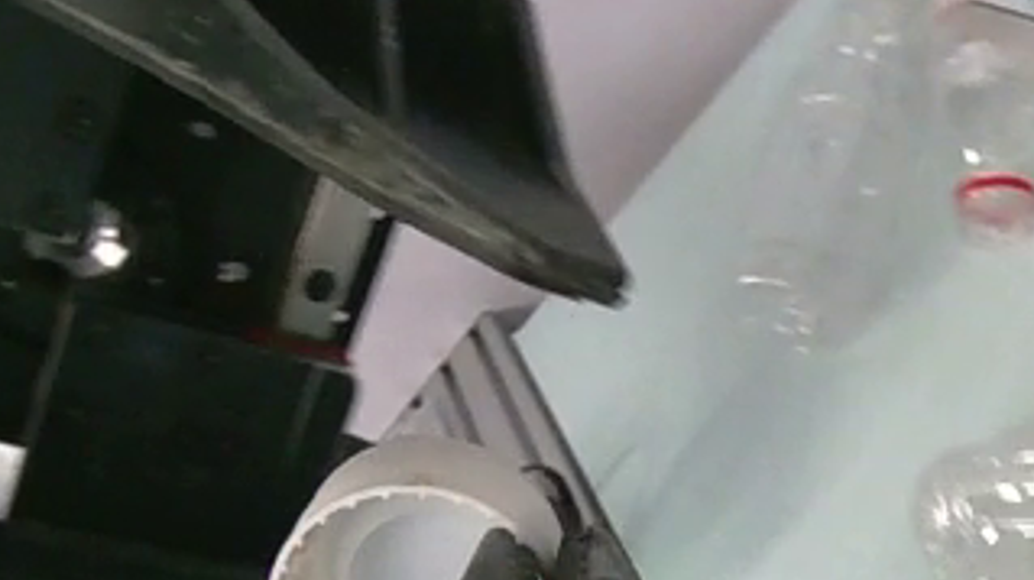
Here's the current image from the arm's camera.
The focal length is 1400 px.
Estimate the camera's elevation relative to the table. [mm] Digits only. 359
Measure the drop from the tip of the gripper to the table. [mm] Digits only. 281
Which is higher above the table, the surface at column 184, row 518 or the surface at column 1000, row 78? surface at column 184, row 518
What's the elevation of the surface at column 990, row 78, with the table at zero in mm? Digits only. 26
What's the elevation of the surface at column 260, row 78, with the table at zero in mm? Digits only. 326
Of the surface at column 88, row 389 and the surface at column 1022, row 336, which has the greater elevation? surface at column 88, row 389
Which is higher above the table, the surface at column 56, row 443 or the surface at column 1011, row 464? surface at column 56, row 443
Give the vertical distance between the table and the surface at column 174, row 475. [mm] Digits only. 291
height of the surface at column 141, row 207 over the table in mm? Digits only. 318
